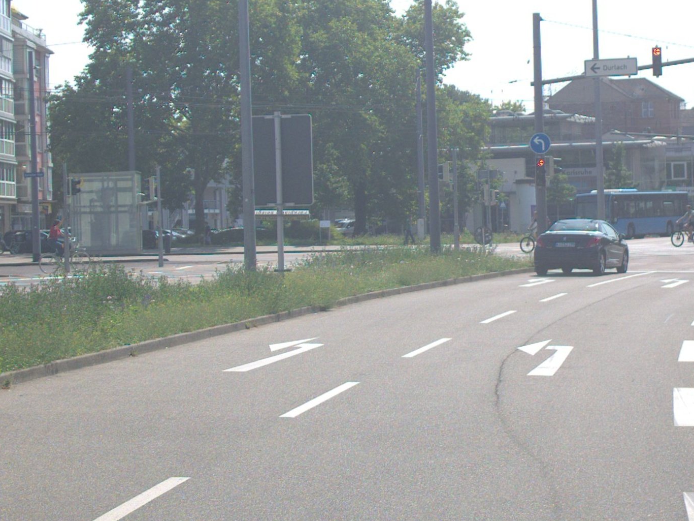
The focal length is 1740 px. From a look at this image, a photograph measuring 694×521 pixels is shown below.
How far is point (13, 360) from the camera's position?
52.0 ft

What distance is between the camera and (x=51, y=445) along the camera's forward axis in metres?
11.8

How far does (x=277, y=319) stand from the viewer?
24556mm

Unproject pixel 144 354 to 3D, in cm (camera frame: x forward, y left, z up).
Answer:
(1907, 222, -102)

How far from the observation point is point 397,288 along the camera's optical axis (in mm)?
32170

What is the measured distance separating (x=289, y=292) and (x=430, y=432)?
43.3 feet

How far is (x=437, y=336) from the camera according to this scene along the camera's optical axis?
22.3 m

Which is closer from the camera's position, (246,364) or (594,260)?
(246,364)

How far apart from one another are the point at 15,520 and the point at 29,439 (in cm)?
324

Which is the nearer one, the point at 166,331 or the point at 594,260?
the point at 166,331

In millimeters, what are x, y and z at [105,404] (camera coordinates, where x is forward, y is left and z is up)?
(14177, 1963, -1159)

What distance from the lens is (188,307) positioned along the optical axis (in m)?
21.8

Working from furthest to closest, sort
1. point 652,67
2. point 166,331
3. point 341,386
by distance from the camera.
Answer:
point 652,67
point 166,331
point 341,386

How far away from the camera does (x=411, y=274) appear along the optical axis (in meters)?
34.7

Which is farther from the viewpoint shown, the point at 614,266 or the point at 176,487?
the point at 614,266

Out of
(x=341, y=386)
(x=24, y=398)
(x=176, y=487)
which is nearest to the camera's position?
(x=176, y=487)

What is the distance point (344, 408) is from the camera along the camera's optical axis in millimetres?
13939

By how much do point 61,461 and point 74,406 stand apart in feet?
9.90

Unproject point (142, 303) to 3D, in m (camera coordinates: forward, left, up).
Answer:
(23.11, 2.71, -0.56)

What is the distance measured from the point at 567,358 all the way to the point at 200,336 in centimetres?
479

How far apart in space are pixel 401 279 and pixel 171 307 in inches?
487

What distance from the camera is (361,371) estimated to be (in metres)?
17.4

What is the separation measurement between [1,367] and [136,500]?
6234 millimetres
